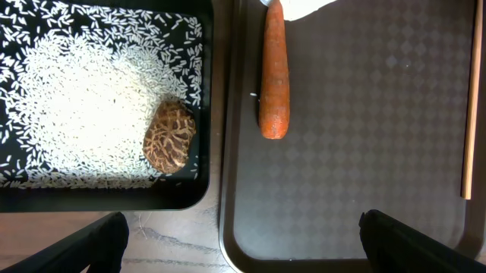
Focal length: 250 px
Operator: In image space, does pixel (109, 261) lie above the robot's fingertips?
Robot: No.
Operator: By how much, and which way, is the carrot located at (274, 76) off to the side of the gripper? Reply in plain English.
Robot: Maybe 27mm right.
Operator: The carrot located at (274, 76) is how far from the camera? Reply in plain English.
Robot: Its depth is about 224mm.
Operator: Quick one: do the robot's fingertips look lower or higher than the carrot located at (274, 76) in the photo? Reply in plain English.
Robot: The robot's fingertips are lower in the photo.
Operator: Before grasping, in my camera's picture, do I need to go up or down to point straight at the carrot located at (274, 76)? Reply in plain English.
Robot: Nudge it up.
